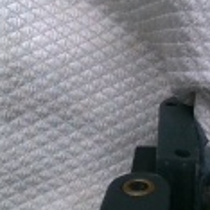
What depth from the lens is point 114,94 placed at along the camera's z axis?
0.433 ft

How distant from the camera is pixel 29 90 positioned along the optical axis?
0.136m

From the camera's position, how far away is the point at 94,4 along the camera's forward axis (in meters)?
0.126

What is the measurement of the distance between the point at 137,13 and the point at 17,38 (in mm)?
43

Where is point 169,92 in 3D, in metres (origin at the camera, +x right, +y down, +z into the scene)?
(0.021, -0.004, 0.123)

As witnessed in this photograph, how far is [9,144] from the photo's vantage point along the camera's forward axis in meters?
0.136

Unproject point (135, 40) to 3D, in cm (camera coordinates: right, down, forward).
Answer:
(1.0, -2.0, 12.3)

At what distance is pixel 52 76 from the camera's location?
135mm

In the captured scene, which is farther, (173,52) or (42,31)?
(42,31)

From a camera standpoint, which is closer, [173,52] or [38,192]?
[173,52]

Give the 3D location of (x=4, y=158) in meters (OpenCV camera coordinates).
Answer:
(-0.032, 0.018, 0.135)

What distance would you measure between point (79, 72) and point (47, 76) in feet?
0.036

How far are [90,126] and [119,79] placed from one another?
19 millimetres

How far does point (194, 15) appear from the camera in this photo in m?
0.097

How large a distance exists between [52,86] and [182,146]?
63 mm

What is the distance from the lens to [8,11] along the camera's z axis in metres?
0.135

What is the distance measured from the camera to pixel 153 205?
0.068 m

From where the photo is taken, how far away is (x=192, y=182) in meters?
0.080

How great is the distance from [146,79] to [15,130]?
47 millimetres

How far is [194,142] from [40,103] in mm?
65
